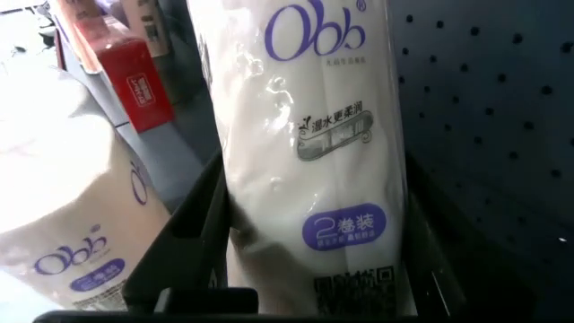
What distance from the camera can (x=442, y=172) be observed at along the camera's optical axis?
0.847 ft

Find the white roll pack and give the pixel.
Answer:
(305, 134)

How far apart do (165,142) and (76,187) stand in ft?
1.09

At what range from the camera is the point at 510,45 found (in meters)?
0.18

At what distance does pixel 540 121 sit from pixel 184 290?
0.733 feet

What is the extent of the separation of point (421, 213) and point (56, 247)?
0.478 feet

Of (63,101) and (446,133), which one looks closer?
(63,101)

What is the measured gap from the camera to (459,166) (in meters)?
0.24

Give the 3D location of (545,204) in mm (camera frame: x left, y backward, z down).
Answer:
(-175, -198, 28)

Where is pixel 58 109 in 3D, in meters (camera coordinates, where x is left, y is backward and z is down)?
(0.133, -0.176, -0.031)

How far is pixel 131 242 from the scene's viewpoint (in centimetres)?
15.6

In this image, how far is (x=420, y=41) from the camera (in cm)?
23.5

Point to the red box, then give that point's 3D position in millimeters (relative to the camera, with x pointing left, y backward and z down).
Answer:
[140, 81], at (204, -422, -114)

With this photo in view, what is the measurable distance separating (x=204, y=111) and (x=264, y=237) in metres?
0.44

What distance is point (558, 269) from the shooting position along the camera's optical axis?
0.681 feet

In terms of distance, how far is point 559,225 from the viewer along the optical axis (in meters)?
0.20

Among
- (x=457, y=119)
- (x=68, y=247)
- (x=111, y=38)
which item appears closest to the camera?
(x=68, y=247)

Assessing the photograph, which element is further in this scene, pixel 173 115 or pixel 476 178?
pixel 173 115

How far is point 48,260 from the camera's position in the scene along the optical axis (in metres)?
0.13
